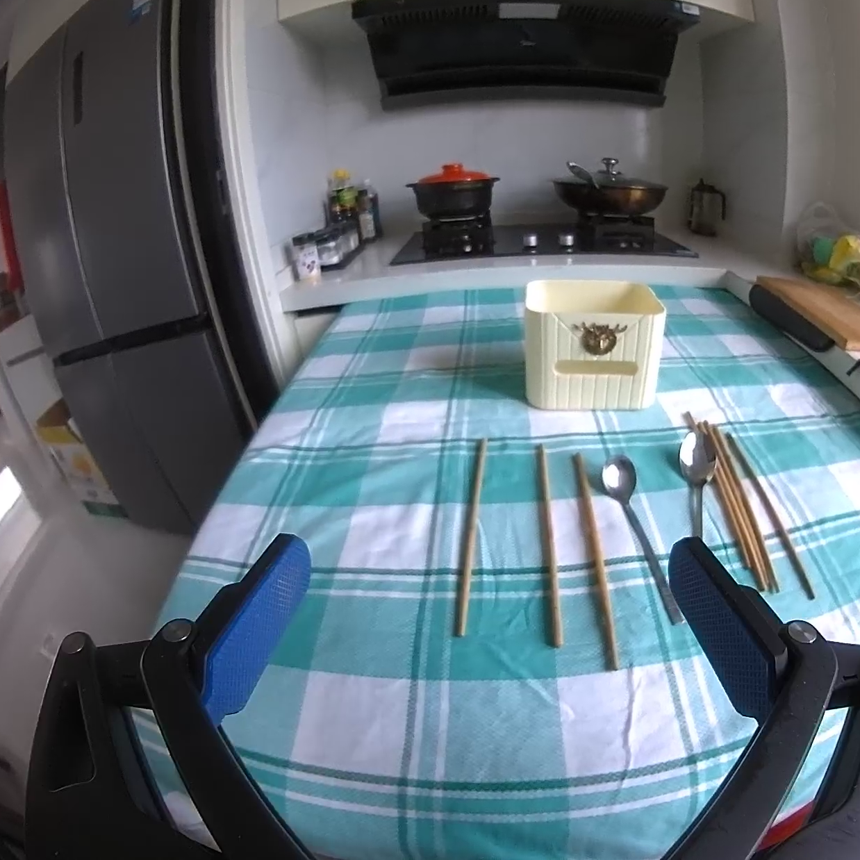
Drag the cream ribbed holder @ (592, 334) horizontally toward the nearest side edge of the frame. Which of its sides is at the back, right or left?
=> Left.
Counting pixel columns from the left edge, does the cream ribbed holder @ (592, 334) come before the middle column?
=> No.
